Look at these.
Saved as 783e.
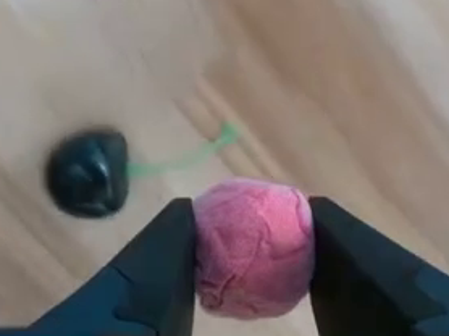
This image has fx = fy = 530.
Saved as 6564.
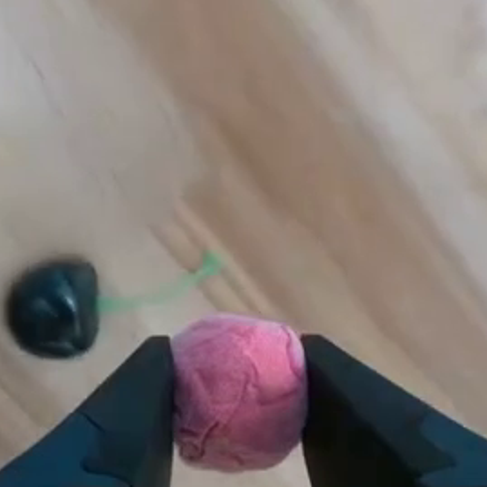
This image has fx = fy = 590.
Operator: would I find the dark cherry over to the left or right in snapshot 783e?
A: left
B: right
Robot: A: left
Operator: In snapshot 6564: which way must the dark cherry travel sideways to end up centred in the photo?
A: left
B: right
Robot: B: right
